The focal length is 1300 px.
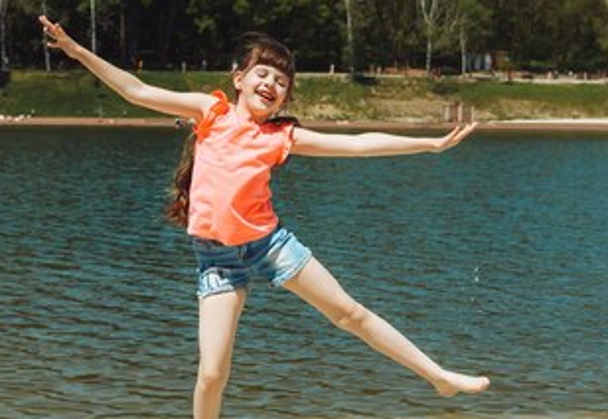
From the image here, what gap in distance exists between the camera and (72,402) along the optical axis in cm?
1448

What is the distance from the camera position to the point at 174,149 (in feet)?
243

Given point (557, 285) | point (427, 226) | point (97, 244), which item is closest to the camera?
point (557, 285)

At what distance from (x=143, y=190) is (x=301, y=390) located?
3182 centimetres

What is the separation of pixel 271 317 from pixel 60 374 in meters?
5.34

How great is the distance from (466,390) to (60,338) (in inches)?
428

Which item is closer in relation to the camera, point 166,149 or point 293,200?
point 293,200

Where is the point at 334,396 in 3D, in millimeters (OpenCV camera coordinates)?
(355, 2171, 15108)

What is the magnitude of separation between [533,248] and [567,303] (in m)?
8.82

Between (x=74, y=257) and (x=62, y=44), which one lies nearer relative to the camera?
(x=62, y=44)

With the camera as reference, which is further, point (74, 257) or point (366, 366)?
point (74, 257)

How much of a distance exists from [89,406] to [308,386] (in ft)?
9.09

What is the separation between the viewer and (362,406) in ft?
48.1

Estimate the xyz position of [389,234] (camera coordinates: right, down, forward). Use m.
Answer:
(2.26, 0.65, 34.33)

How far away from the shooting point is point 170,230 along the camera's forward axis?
33.9 metres

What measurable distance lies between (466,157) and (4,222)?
135 ft

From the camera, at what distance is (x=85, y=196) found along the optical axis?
43227 millimetres

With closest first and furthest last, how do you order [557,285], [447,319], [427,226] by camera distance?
[447,319] < [557,285] < [427,226]

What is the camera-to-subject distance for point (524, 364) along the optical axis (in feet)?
57.7

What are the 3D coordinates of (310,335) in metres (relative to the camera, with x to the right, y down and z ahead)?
(0.10, 1.85, 19.17)

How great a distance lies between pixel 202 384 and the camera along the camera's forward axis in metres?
8.37

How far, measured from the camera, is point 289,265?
8.24 meters

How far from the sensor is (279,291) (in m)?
24.0
